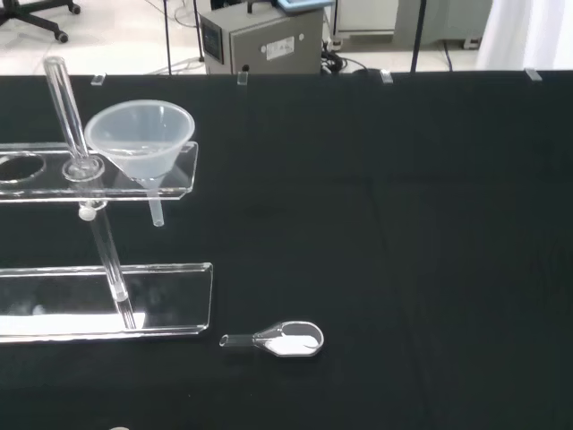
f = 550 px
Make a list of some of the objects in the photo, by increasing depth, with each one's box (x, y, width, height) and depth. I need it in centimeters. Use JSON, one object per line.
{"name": "translucent plastic funnel", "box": [85, 100, 110, 126], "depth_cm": 50.3}
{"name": "clear spoon with powder", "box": [219, 321, 105, 36], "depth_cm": 56.9}
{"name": "clear acrylic rack", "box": [0, 57, 213, 286], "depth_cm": 61.3}
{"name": "white curtain", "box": [476, 0, 97, 70], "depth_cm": 148.1}
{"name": "gray metal box", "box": [201, 3, 122, 71], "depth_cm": 176.3}
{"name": "gray metal box", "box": [393, 0, 99, 47], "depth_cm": 209.1}

